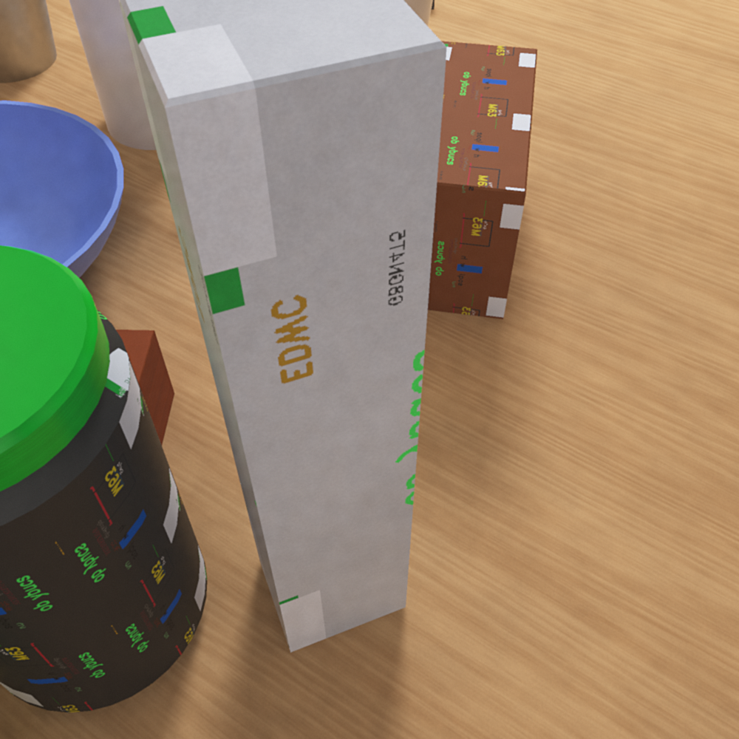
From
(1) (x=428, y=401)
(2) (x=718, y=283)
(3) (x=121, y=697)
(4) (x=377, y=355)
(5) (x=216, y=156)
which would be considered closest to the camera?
(5) (x=216, y=156)

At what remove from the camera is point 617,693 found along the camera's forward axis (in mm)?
270

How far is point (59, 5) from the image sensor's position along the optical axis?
593mm

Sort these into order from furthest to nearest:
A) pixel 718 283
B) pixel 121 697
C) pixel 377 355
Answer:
1. pixel 718 283
2. pixel 121 697
3. pixel 377 355

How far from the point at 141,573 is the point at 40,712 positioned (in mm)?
86

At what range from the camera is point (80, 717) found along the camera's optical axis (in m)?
0.27

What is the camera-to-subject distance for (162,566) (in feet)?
0.77

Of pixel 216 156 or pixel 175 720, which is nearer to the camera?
pixel 216 156

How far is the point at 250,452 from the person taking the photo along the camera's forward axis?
18.1 centimetres

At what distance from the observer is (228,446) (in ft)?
1.10

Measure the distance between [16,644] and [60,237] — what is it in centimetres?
25.7

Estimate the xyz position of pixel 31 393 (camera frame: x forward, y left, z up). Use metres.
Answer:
(0.171, 0.074, -0.005)

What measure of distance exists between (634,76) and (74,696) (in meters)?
0.49

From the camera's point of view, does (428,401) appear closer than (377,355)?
No

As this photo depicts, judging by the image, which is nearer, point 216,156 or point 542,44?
point 216,156

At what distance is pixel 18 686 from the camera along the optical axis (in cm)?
24.5

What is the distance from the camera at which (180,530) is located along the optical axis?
24.9cm

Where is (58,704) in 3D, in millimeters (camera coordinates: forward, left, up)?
(255, 101, -109)

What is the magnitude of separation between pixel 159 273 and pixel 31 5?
0.23 metres

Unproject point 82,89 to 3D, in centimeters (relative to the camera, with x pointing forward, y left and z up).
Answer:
(51.8, 19.0, 18.5)

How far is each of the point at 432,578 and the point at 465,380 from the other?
0.322 ft

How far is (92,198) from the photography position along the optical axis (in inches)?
16.26

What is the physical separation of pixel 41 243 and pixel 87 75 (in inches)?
6.89
